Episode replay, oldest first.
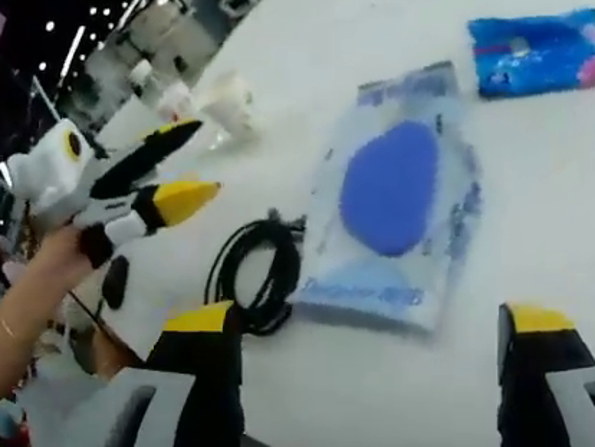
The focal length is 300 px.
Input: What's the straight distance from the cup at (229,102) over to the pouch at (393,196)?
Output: 23.9 cm.
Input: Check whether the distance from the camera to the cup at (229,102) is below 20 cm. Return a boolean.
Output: False
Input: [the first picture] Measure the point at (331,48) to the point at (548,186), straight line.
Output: 35.6 cm.
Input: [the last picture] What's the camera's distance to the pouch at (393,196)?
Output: 20.9 cm.
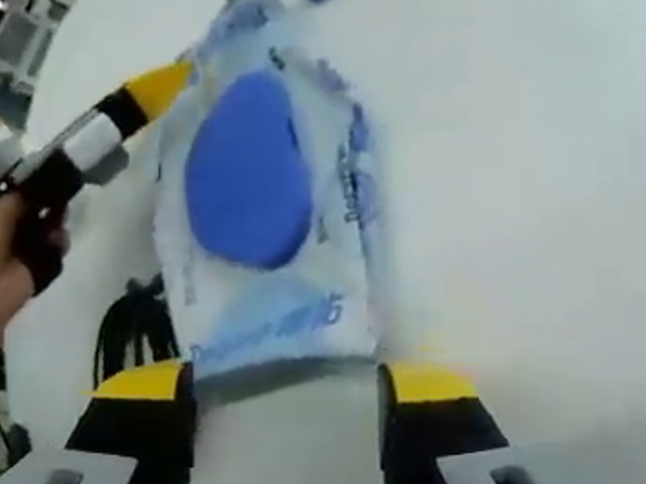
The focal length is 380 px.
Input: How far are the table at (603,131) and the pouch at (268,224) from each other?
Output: 14.0 cm.
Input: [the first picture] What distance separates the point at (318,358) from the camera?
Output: 20.7 cm.
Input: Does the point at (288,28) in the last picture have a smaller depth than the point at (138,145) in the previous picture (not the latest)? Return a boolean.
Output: True
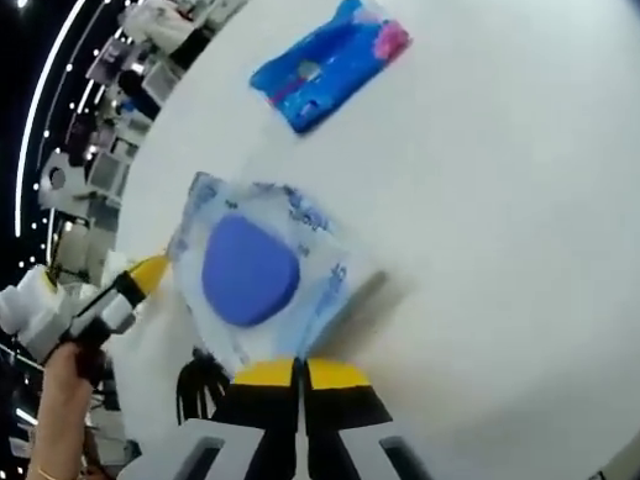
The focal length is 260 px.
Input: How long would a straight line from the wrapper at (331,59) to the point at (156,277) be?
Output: 26.1 cm.
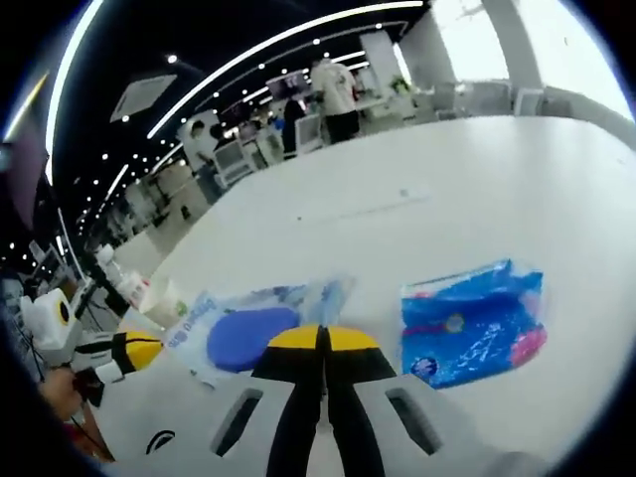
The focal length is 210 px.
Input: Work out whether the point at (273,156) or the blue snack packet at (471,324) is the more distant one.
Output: The point at (273,156).
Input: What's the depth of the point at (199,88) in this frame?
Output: 295.5 cm.
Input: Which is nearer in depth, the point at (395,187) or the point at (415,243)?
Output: The point at (415,243).
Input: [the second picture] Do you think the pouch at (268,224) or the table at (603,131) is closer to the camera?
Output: The table.
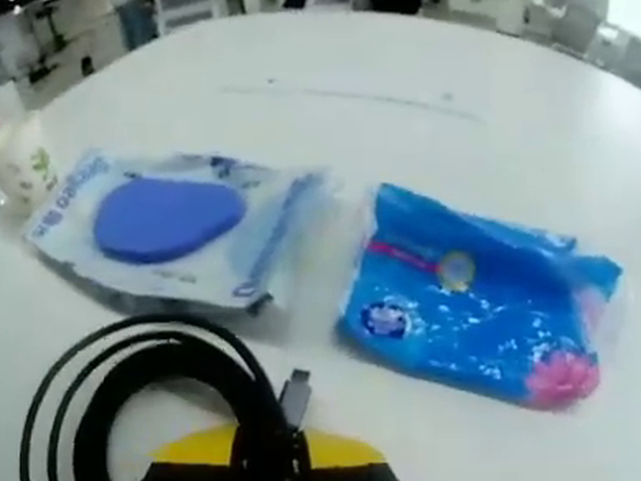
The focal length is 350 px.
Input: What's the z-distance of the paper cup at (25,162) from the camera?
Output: 20.4 cm.
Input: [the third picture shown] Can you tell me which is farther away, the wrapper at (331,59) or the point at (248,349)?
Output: The wrapper at (331,59).
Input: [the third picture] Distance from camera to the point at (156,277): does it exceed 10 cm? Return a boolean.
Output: True
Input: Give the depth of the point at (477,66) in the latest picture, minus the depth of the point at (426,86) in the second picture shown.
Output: 28.3 cm.
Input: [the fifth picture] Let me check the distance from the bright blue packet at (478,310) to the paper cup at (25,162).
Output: 32.9 cm.
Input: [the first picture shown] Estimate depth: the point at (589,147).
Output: 12.9 cm.
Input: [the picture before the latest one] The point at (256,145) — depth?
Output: 323.0 cm.
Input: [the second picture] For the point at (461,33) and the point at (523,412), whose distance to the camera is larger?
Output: The point at (461,33).
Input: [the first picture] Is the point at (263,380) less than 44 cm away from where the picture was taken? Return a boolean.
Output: True
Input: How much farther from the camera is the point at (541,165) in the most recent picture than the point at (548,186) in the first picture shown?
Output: 10.3 cm.
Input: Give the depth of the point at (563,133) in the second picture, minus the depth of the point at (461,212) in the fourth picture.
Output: -13.5 cm.
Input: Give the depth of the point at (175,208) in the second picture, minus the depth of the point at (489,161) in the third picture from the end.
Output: 9.8 cm.
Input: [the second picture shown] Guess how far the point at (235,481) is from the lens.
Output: 16.2 cm.
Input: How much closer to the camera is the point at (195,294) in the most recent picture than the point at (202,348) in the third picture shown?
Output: 5.8 cm.
